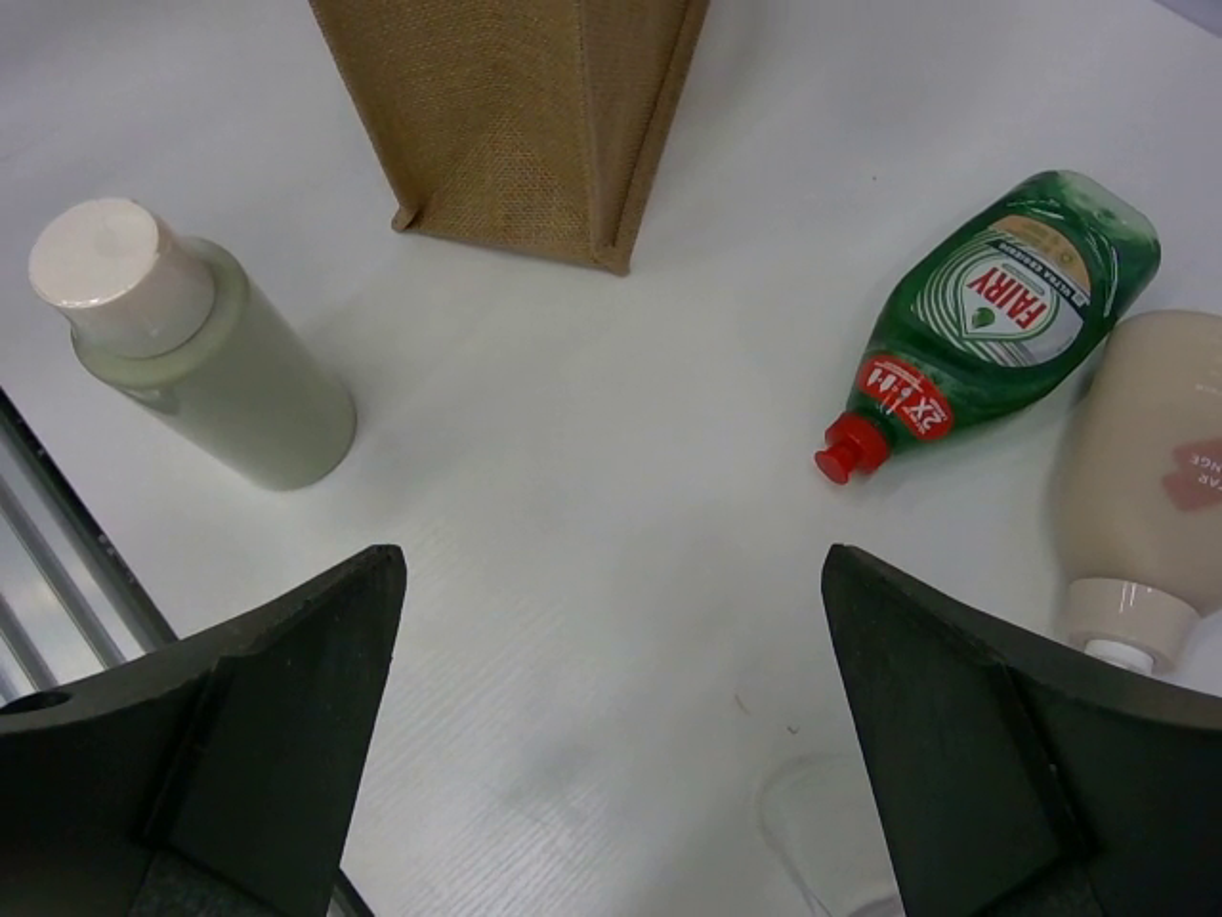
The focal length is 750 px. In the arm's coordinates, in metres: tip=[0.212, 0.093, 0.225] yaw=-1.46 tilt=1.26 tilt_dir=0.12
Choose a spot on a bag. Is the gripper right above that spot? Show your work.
Bag: at (516, 115)
Where the gripper would land: (623, 682)
Offset right in the picture ≈ -0.049 m
Offset up in the picture ≈ 0.256 m
Picture right, in the arm's axes = (cos(yaw), sin(yaw)) = (cos(-1.46), sin(-1.46)) = (0.111, -0.994)
Picture up, in the arm's axes = (-sin(yaw), cos(yaw)) = (0.994, 0.111)
Move = offset right × picture right + offset up × picture up = -0.049 × (0.111, -0.994) + 0.256 × (0.994, 0.111) = (0.249, 0.077) m
Goal = tip + move = (0.212, 0.093) + (0.249, 0.077) = (0.461, 0.170) m
Distance to move = √(0.249² + 0.077²) = 0.261 m
Lined up (within 0.02 m)? 0.261 ≥ 0.02, so no
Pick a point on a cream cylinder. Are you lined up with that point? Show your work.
Cream cylinder: at (1138, 488)
Where the gripper would land: (623, 682)
Offset right in the picture ≈ 0.222 m
Offset up in the picture ≈ 0.072 m
Picture right, in the arm's axes = (cos(yaw), sin(yaw)) = (cos(-1.46), sin(-1.46)) = (0.111, -0.994)
Picture up, in the arm's axes = (-sin(yaw), cos(yaw)) = (0.994, 0.111)
Move = offset right × picture right + offset up × picture up = 0.222 × (0.111, -0.994) + 0.072 × (0.994, 0.111) = (0.096, -0.213) m
Goal = tip + move = (0.212, 0.093) + (0.096, -0.213) = (0.308, -0.120) m
Distance to move = √(0.096² + (-0.213)²) = 0.234 m
Lined up (within 0.02 m)? 0.234 ≥ 0.02, so no
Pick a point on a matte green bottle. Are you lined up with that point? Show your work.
Matte green bottle: at (176, 329)
Where the gripper would land: (623, 682)
Offset right in the picture ≈ -0.161 m
Offset up in the picture ≈ 0.110 m
Picture right, in the arm's axes = (cos(yaw), sin(yaw)) = (cos(-1.46), sin(-1.46)) = (0.111, -0.994)
Picture up, in the arm's axes = (-sin(yaw), cos(yaw)) = (0.994, 0.111)
Move = offset right × picture right + offset up × picture up = -0.161 × (0.111, -0.994) + 0.110 × (0.994, 0.111) = (0.091, 0.172) m
Goal = tip + move = (0.212, 0.093) + (0.091, 0.172) = (0.303, 0.265) m
Distance to move = √(0.091² + 0.172²) = 0.195 m
Lined up (within 0.02 m)? 0.195 ≥ 0.02, so no
